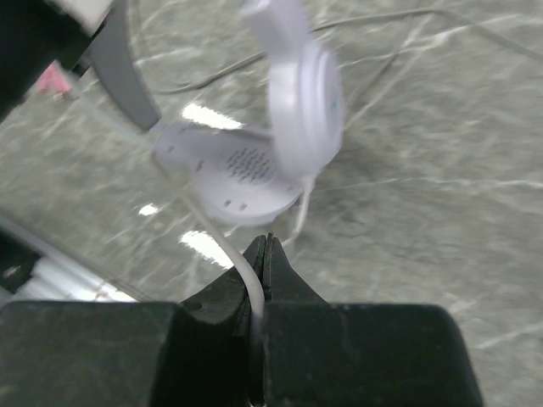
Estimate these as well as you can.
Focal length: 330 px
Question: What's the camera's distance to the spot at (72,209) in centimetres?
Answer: Somewhere near 45.2 cm.

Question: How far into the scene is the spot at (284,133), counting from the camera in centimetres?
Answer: Depth: 20.9 cm.

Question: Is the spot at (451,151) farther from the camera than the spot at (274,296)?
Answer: Yes.

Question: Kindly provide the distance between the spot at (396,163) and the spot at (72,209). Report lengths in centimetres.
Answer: Roughly 42.5 cm in a straight line.

